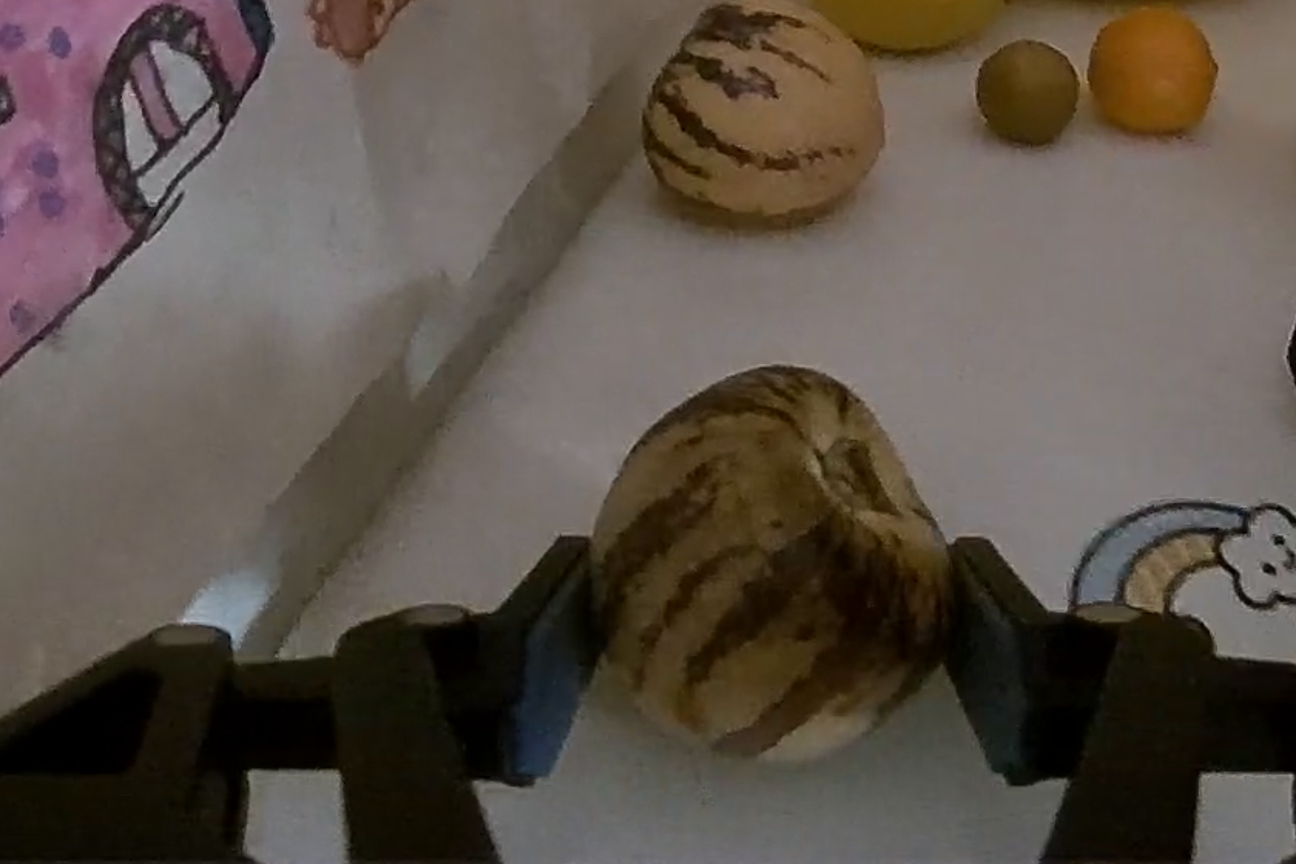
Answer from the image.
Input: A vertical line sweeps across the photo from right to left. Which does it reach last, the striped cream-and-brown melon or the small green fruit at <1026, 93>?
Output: The striped cream-and-brown melon.
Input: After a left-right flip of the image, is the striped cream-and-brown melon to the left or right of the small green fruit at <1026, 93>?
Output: Right.
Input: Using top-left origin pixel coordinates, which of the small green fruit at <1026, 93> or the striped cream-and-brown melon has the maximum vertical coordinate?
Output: The striped cream-and-brown melon.
